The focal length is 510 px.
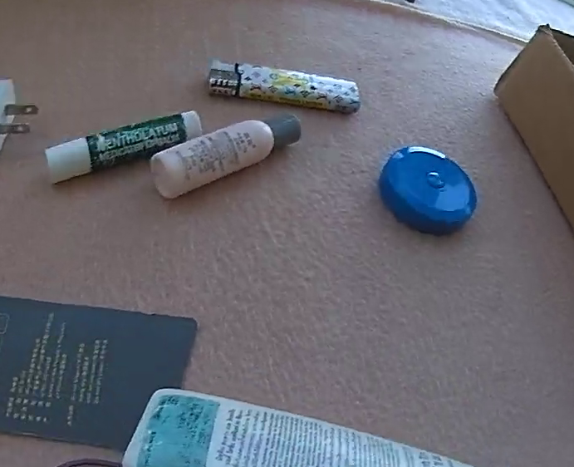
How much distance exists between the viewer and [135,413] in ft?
0.530

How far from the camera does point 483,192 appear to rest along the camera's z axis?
0.271 metres

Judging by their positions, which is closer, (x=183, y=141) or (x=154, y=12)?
(x=183, y=141)

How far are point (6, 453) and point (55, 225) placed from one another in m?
0.091

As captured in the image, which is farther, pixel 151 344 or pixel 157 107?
pixel 157 107

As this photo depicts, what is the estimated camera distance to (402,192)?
0.768 ft

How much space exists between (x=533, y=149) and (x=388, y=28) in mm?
139

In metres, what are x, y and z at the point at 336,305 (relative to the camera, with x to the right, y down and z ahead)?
(0.020, 0.029, 0.205)

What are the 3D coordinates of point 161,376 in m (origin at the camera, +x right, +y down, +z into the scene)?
(-0.045, 0.047, 0.171)

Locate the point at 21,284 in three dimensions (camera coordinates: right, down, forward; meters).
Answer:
(-0.104, 0.013, 0.180)

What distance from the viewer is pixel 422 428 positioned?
18.0 centimetres

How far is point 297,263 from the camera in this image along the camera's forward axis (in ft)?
0.697

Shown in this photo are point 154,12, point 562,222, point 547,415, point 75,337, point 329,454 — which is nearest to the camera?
point 329,454

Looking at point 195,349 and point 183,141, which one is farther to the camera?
point 183,141

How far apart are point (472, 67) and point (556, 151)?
4.26 inches

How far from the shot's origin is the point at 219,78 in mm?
257

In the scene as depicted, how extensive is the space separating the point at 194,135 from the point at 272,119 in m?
0.037

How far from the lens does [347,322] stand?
0.201m

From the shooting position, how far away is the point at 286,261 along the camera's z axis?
21.1 cm

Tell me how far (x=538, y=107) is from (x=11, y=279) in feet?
0.992

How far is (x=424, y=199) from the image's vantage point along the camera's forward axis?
23.5 centimetres

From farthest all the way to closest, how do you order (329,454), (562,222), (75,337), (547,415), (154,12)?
(154,12), (562,222), (547,415), (75,337), (329,454)

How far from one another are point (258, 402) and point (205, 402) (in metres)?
0.040
